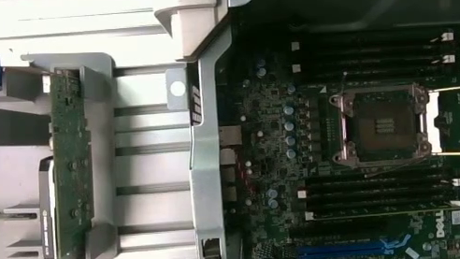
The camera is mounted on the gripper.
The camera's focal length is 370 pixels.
For a 6 cm opening, is the CPU socket at 382,118 narrow enough? Answer: no
Please tell me the depth of the CPU socket at 382,118 as seen from the camera. Tell me briefly. Answer: 35.2 cm from the camera.
Let me know the depth of the motherboard at 374,164. Tell me briefly. Answer: 35.2 cm, roughly.
